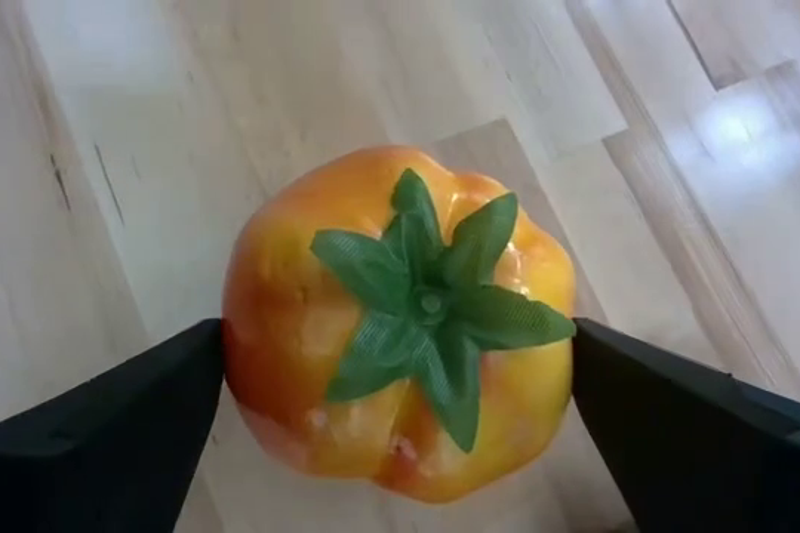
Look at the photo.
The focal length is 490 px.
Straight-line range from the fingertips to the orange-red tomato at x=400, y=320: 2.5 centimetres.
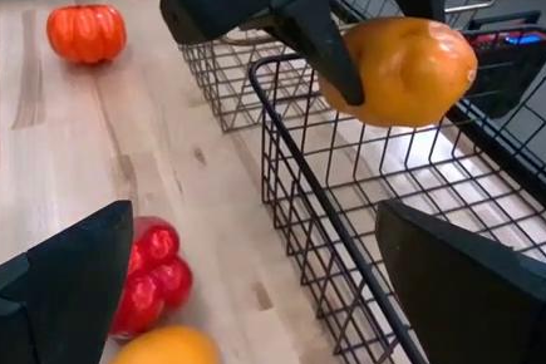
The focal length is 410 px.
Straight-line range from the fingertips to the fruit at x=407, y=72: 13.6 centimetres.
